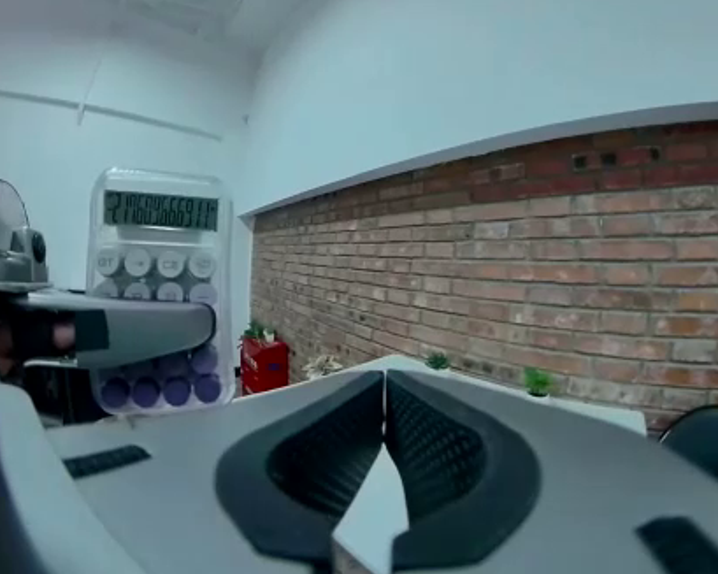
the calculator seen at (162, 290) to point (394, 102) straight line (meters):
0.91
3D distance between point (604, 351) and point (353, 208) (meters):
1.05
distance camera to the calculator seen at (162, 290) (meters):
0.14
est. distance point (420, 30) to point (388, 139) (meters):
0.43
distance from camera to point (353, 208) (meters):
1.16
